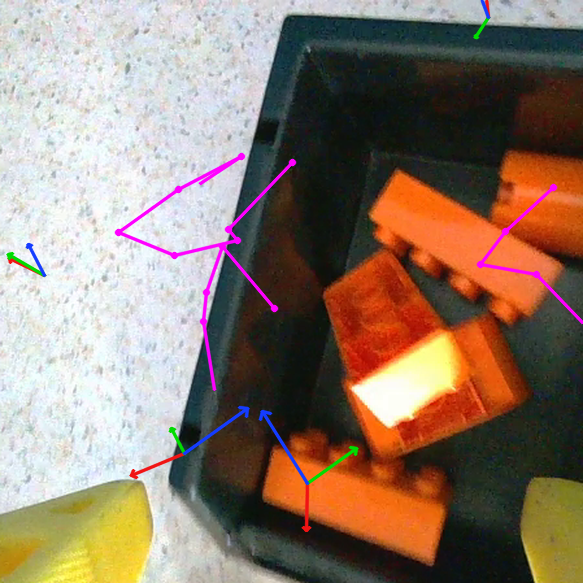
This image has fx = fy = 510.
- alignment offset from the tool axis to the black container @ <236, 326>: 1.1 inches to the left / 0.2 inches up.
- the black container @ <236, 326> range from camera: 5.7 inches.
